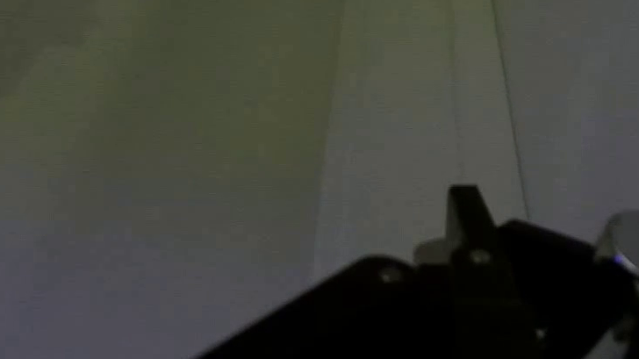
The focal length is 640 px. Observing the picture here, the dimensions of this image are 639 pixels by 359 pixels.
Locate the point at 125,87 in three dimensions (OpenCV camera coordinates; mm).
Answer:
(-155, -74, 527)

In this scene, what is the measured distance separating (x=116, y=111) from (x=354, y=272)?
0.425 meters

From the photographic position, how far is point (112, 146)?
48.4cm

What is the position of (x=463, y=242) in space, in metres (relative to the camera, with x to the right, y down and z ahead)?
(0.031, 0.014, 0.136)

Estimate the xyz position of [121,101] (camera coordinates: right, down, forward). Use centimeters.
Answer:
(-15.5, -6.2, 51.6)

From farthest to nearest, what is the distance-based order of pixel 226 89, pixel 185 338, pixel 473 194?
pixel 226 89 > pixel 185 338 > pixel 473 194

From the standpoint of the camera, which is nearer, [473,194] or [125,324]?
[473,194]

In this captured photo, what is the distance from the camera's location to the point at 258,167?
490 mm

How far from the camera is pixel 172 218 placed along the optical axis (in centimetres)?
44.8

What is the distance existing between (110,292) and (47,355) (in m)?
0.049

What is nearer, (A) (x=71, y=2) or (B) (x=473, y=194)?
(B) (x=473, y=194)

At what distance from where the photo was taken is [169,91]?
53.0 centimetres

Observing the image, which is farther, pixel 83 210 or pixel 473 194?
pixel 83 210

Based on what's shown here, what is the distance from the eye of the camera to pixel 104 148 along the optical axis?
0.481 metres

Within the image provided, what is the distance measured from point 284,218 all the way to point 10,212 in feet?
0.586

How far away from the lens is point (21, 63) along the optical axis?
0.528 metres

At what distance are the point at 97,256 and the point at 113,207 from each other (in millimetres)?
40

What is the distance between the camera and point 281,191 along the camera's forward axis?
477mm

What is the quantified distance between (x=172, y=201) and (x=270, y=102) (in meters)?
0.129

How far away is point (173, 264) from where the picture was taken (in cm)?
42.4

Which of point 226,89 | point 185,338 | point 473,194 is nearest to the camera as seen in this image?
point 473,194

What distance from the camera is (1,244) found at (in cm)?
42.2
